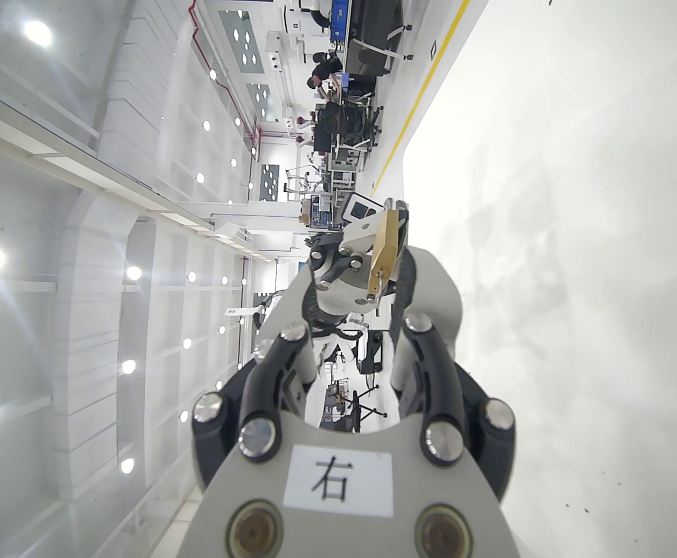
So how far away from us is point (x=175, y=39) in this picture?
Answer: I'd estimate 397.4 cm.
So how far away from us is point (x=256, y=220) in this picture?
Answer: I'd estimate 532.8 cm.
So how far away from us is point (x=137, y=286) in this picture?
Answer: I'd estimate 350.2 cm.
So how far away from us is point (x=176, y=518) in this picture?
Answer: I'd estimate 353.2 cm.
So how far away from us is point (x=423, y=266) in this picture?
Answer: I'd estimate 10.2 cm.
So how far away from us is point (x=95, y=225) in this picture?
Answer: I'd estimate 284.6 cm.
